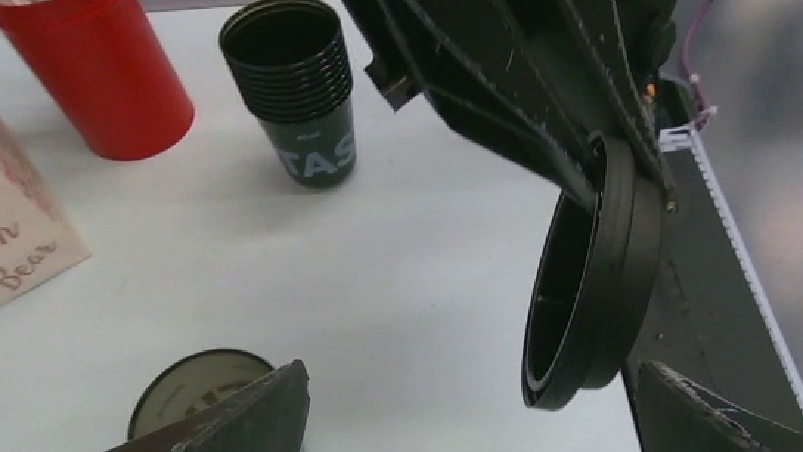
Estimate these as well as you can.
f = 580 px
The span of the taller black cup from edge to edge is 3.2 inches.
